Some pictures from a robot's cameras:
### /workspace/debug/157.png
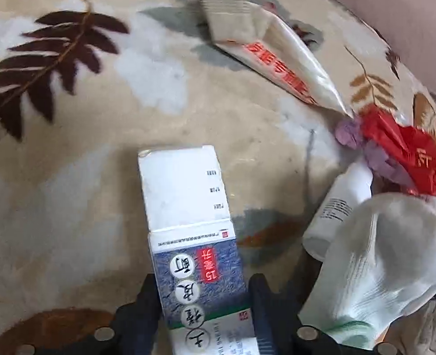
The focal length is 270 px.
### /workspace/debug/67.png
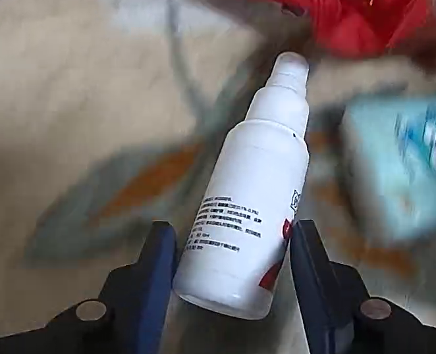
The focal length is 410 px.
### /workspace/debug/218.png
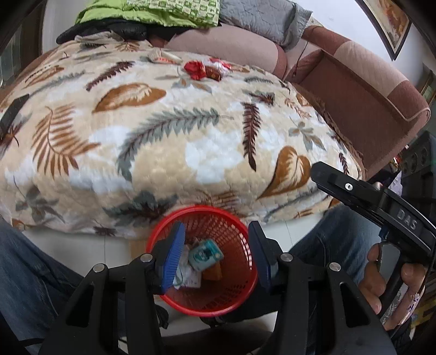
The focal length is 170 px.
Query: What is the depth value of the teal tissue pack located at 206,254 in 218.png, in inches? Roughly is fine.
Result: about 14 inches
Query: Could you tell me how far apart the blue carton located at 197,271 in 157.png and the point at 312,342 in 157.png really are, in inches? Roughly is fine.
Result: about 2 inches
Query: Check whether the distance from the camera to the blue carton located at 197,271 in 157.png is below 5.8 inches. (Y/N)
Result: Y
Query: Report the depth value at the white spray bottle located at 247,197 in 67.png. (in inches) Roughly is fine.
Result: about 5 inches
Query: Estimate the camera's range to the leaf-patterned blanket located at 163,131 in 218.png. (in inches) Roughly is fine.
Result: about 10 inches
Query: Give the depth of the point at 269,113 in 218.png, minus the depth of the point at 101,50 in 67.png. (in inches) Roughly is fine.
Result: 11 inches
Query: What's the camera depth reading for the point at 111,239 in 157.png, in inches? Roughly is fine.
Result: about 4 inches
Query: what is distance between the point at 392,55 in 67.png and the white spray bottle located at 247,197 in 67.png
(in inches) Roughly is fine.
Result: about 5 inches
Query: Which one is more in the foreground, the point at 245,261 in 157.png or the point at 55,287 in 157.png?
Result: the point at 55,287 in 157.png
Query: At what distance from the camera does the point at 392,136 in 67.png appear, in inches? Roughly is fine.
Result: about 6 inches
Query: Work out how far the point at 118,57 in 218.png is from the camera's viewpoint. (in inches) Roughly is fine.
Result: about 15 inches
